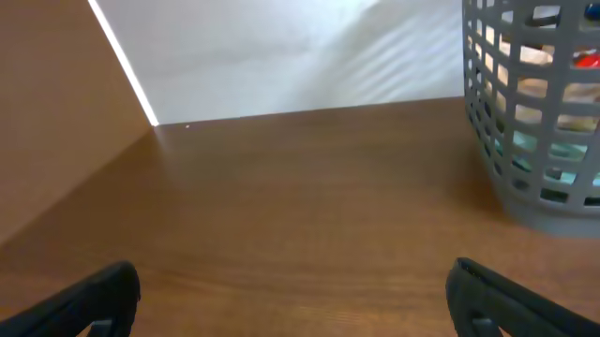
- In order to align with the large dark grey plastic basket at (563, 214), should the arm translate left or right?
a: left
b: right
- b
- Distance the end effector must still advance to draw even with the large dark grey plastic basket at (563, 214)?
a: 0.143m
b: 0.067m
c: 0.302m
- a
